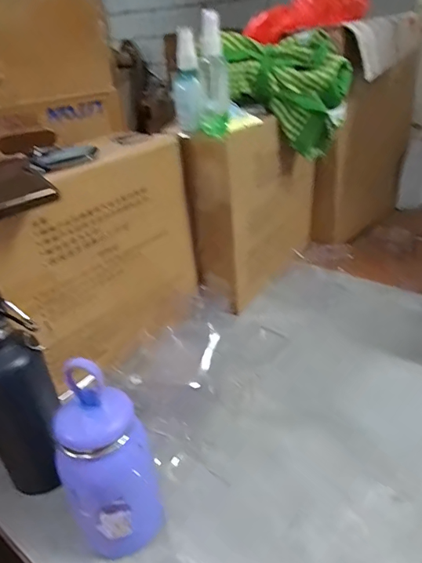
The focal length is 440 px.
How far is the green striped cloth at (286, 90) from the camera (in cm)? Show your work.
Opposite edges: (228, 73), (353, 73)
Real size ≈ 18.6 cm
Size in pixels = 353 - 228 = 125 px
Depth = focal length * real size / size in pixels = 440 * 18.6 / 125 = 65.5 cm
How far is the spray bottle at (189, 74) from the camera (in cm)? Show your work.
Opposite edges: (180, 27), (192, 134)
Real size ≈ 14.0 cm
Size in pixels = sqrt((192 - 180)^2 + (134 - 27)^2) = 108 px
Depth = focal length * real size / size in pixels = 440 * 14.0 / 108 = 57.0 cm
